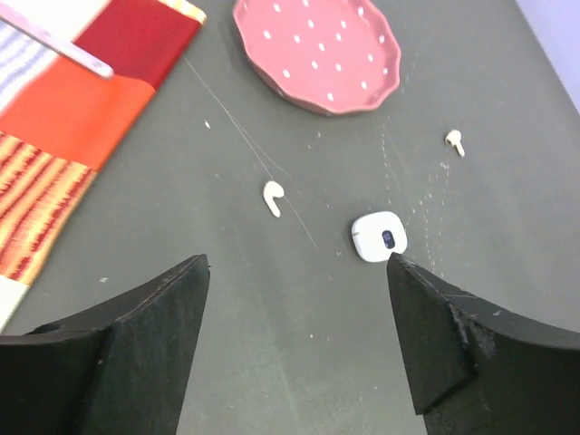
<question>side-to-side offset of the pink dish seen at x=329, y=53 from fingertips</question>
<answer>3.5 centimetres right, approximately.</answer>
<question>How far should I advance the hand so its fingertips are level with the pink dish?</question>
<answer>Close to 31.4 centimetres.</answer>
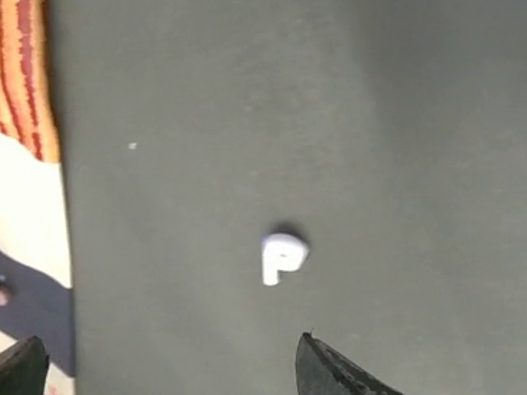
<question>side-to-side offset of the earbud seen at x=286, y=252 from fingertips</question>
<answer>4.6 centimetres right, approximately.</answer>
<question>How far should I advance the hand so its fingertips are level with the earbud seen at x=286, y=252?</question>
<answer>Close to 7.7 centimetres.</answer>
